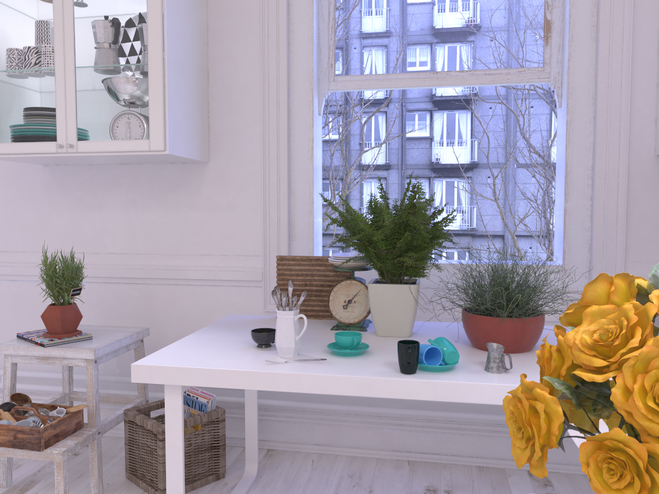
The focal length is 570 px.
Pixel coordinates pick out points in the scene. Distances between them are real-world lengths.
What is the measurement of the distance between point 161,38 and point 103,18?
0.24m

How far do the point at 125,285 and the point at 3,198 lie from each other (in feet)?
2.42

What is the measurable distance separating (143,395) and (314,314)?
0.84 metres

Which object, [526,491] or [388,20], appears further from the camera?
[388,20]

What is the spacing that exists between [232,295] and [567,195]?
4.78ft

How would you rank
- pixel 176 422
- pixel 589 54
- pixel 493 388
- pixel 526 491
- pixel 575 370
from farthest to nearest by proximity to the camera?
pixel 589 54 > pixel 526 491 > pixel 176 422 > pixel 493 388 > pixel 575 370

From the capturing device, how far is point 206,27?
246 cm

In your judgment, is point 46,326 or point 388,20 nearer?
point 46,326

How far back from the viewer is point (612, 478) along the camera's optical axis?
397mm

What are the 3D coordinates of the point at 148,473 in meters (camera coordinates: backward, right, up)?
(-2.17, -0.69, -0.86)

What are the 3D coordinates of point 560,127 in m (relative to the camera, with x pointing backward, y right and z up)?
(-2.35, 0.95, 0.49)

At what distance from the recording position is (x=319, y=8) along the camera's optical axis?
250cm

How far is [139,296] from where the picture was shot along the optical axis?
8.54ft

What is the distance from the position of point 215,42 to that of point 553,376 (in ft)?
7.60

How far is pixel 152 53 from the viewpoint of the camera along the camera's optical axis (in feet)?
6.89

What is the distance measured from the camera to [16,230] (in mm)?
2699

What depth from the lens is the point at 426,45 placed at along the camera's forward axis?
8.01 feet

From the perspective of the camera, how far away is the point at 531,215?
5.45 meters

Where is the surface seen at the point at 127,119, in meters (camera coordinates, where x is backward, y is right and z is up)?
(-2.13, -0.76, 0.48)

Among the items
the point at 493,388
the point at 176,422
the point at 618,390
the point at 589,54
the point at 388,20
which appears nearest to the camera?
the point at 618,390

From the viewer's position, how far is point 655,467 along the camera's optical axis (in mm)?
396

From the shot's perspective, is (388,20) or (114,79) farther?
(388,20)

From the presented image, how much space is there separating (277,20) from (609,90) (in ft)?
4.44
